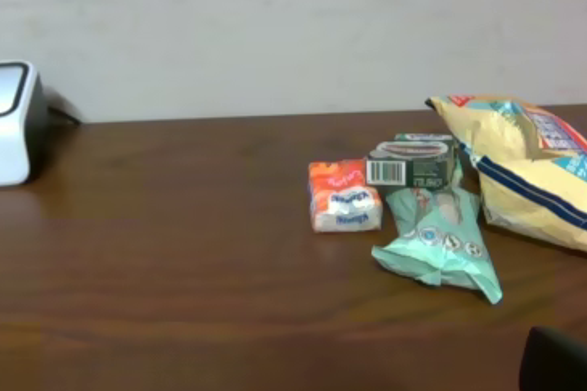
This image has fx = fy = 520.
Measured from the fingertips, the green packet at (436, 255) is 27.4 centimetres away.
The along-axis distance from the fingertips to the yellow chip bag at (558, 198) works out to 24.6 centimetres.
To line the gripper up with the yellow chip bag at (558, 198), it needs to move 21.1 centimetres to the right.
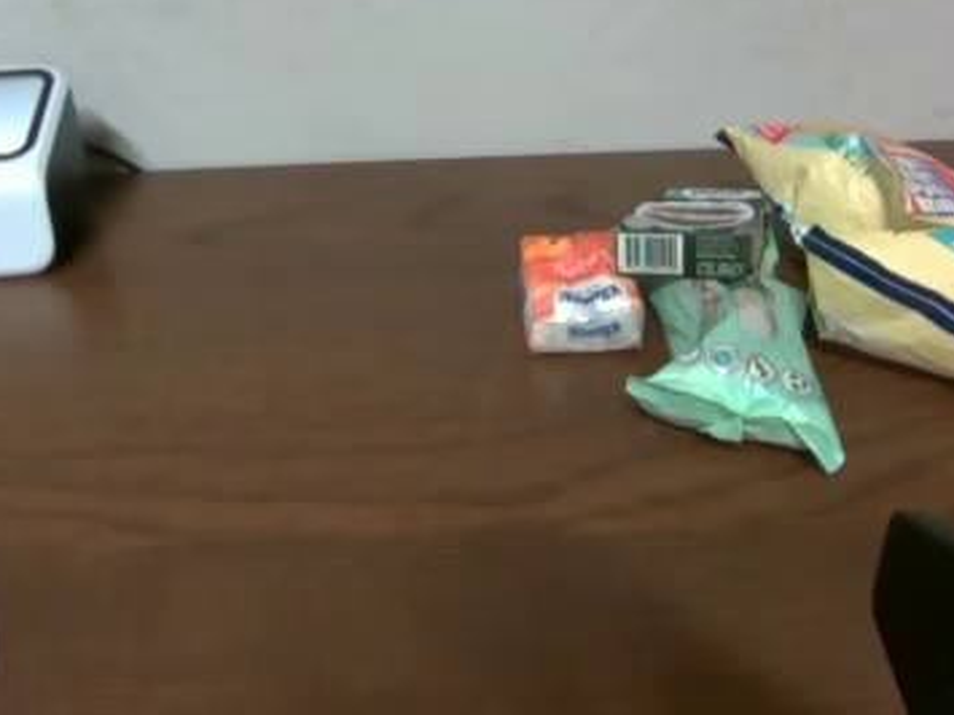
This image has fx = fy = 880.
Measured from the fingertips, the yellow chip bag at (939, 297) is 33.2 centimetres away.
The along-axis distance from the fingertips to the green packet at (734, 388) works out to 22.2 centimetres.
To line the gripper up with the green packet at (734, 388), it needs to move 12.5 centimetres to the right.
